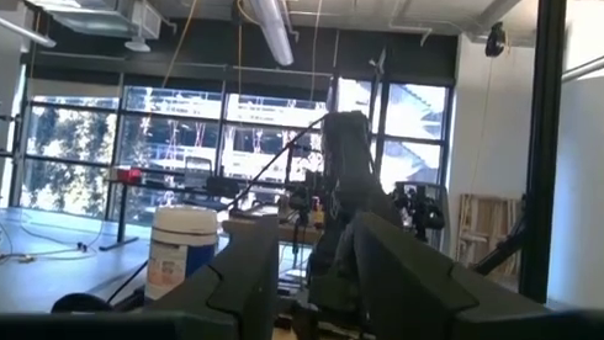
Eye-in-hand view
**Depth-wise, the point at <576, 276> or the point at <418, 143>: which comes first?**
the point at <576, 276>

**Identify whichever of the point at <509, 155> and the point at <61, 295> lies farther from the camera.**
the point at <509, 155>

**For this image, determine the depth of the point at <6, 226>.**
4.35 m

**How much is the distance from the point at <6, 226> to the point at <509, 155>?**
5.65 m

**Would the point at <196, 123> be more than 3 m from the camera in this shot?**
yes

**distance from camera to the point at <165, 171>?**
4.64 m

